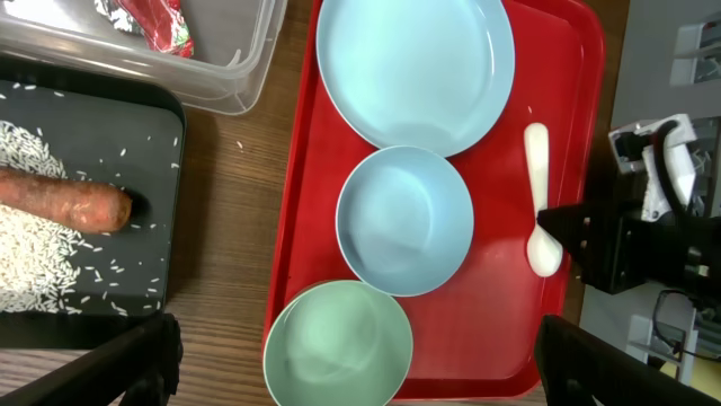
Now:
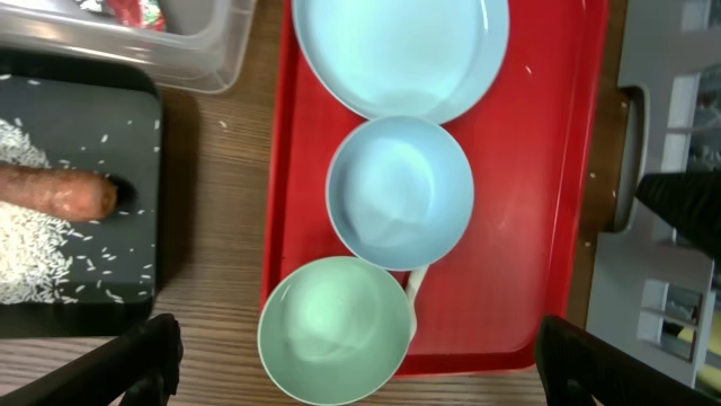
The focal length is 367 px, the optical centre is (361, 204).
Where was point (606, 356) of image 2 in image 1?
on the gripper
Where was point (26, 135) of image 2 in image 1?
[45, 145]
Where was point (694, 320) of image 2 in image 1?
[677, 356]
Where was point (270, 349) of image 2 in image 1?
[273, 367]
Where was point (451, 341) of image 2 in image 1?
[445, 366]
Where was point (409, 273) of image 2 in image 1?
[410, 299]
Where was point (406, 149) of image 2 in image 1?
[413, 179]
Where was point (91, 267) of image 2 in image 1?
[99, 279]
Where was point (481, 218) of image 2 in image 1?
[480, 247]
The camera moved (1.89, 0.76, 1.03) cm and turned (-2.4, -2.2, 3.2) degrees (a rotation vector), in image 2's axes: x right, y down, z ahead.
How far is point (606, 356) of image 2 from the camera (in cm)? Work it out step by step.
In image 1: it moves with the camera, so can't triangulate
Depth by eye ≈ 7.0 cm
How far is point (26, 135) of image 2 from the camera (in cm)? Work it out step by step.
In image 1: (45, 145)
Lens distortion: small
With the camera's turn undone = (45, 145) rotated by (2.4, 2.2, -3.2) degrees = (64, 148)
Disparity in x = 64 - 26 = 38 px
Pixels from centre = 64 - 361 = -297 px
Depth = (focal length * move right - pixels from centre * move ahead) / disparity = (367 * 1.89 - (-297) * 1.03) / 38 = (693.63 - (-305.91)) / 38 = 999.54 / 38 = 26.3 cm
